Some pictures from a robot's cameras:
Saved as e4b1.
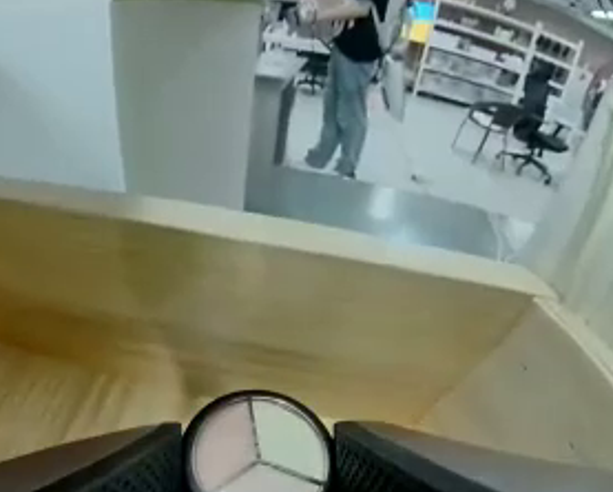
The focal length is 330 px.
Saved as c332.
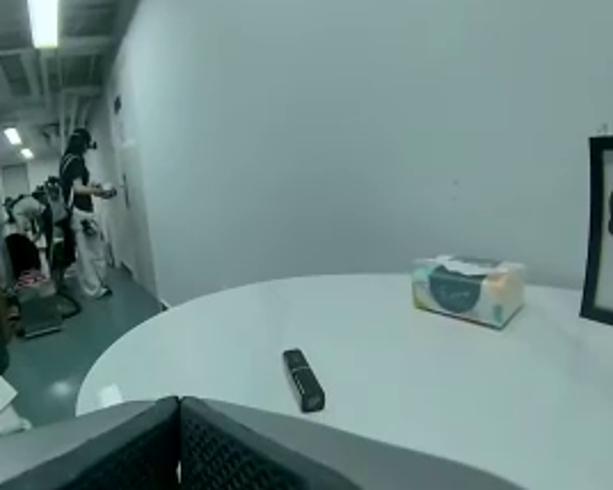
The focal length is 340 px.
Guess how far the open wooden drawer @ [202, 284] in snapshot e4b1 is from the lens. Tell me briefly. The depth is 11.2cm.
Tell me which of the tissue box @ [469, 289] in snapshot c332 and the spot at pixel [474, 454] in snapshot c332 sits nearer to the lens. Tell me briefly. That's the spot at pixel [474, 454] in snapshot c332.
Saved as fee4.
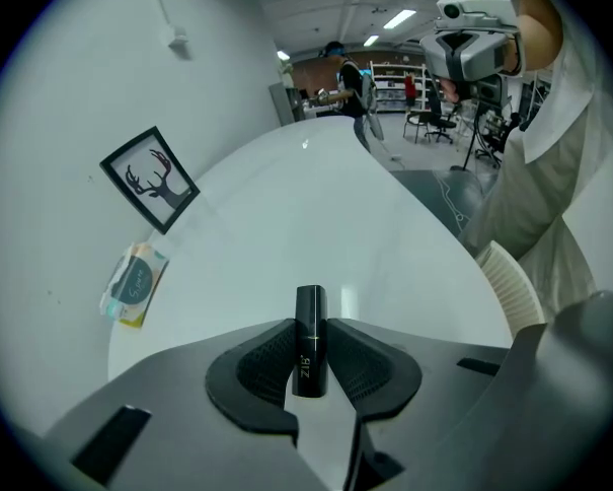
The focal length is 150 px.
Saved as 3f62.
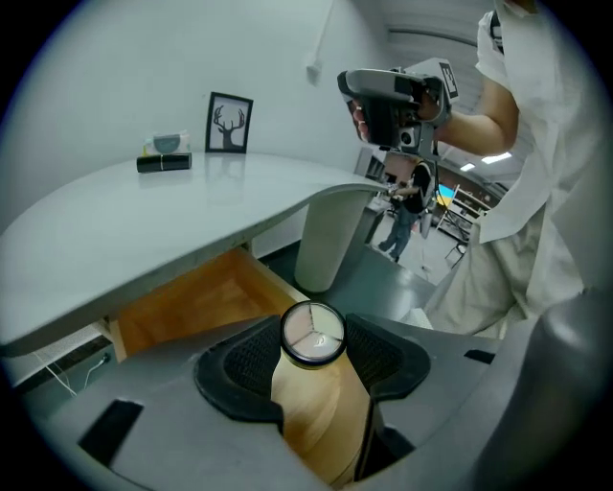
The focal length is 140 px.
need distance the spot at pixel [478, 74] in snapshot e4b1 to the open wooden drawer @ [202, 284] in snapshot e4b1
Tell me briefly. Straight line: 490.6cm.
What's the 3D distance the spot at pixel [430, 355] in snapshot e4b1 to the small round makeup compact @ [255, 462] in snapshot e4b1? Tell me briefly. 8.2cm or so.
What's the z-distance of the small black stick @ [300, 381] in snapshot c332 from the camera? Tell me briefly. It's about 29.9cm away.
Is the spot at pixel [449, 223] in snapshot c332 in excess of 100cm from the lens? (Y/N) N
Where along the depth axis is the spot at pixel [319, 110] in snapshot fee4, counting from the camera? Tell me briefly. Looks like 280.7cm.
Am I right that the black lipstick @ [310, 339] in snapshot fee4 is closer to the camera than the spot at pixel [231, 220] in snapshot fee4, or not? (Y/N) Y
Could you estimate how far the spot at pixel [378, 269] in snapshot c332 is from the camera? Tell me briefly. Looks like 80.8cm.
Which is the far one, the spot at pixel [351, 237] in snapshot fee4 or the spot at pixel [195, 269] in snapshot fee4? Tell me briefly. The spot at pixel [195, 269] in snapshot fee4 lies farther out.
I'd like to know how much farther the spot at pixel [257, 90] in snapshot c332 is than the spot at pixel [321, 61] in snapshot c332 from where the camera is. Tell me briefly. 22.8cm farther.
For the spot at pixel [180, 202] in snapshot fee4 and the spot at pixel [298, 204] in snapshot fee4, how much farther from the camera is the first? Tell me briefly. Roughly 9.2cm.
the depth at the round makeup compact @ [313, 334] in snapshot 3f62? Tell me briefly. Depth: 8.7cm.
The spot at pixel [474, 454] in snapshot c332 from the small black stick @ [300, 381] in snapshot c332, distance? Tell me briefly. They're about 14.5cm apart.
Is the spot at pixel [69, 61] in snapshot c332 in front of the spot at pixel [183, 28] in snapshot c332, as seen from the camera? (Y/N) N
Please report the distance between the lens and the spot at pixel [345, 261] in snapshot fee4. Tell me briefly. Estimated at 14.7cm.
